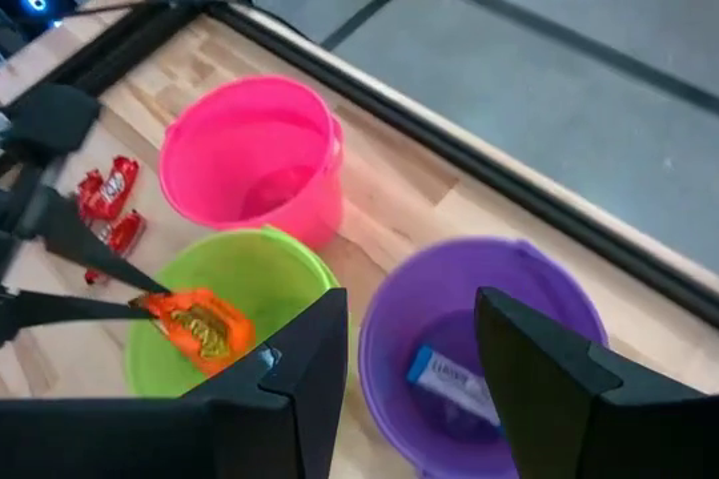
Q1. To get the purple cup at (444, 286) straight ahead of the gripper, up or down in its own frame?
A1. For pointing at the purple cup at (444, 286), the required vertical shift in the end effector's frame is down.

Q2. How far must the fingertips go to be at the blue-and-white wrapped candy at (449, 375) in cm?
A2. Around 25.8 cm to the blue-and-white wrapped candy at (449, 375).

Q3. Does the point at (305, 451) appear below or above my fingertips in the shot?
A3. The point at (305, 451) appears below the fingertips in the shot.

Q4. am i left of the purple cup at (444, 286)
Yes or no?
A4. yes

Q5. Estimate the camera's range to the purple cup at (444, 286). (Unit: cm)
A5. It's 33.7 cm away.

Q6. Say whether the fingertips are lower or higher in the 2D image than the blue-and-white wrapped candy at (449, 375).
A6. The fingertips are higher in the 2D image.

